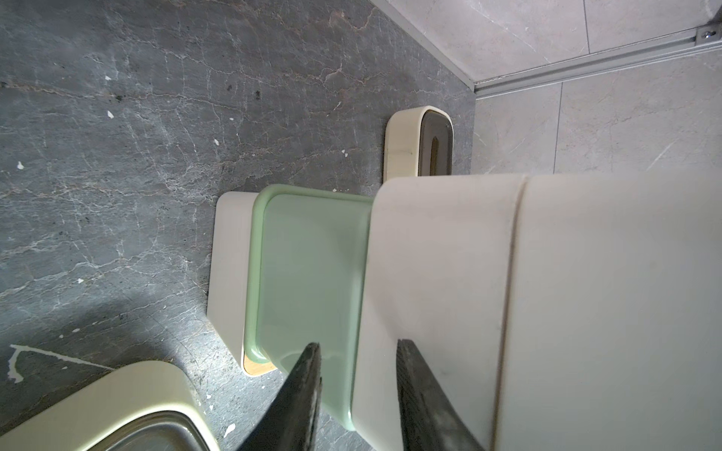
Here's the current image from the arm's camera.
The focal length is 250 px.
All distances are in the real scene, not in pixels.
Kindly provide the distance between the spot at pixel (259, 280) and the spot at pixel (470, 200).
Roughly 14.8 cm.
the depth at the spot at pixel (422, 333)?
It's about 9.8 cm away.
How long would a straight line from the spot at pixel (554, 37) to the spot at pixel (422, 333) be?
Roughly 65.5 cm in a straight line.
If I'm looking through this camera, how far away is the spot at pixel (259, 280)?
That's 17.8 cm.
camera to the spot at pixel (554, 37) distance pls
Approximately 49.9 cm.
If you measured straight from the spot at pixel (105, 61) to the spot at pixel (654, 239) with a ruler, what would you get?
Best guess: 30.6 cm.
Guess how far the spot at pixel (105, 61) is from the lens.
It's roughly 18.3 cm from the lens.
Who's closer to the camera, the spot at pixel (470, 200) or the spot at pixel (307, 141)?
Should be the spot at pixel (470, 200).
